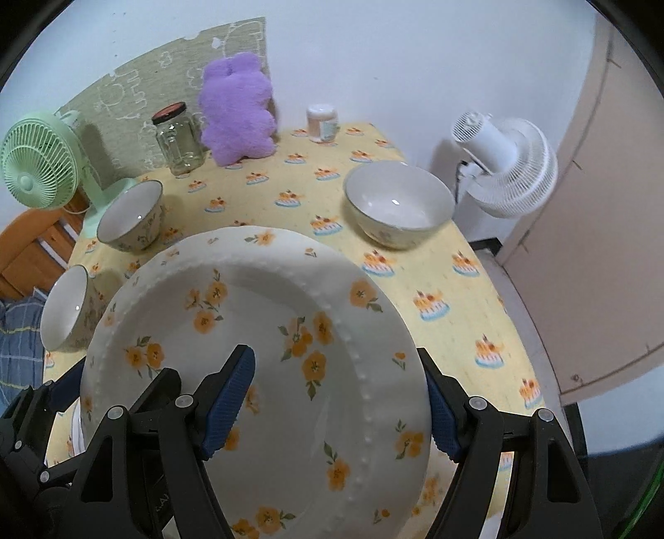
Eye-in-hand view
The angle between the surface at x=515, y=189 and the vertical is 29 degrees.
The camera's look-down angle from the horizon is 56 degrees.
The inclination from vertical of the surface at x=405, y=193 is 38 degrees.
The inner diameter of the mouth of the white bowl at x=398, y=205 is 11.9 cm.
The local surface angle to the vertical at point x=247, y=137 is 7 degrees.
